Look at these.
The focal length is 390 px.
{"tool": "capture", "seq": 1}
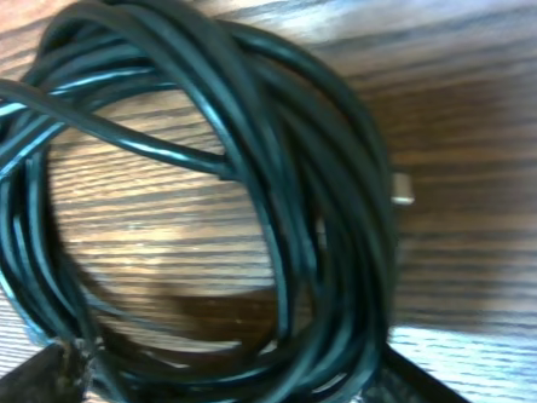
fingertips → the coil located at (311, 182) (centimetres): 4.7
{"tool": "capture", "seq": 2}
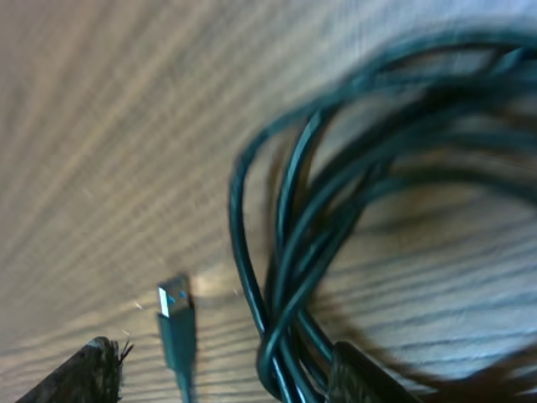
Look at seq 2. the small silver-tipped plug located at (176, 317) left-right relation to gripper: left
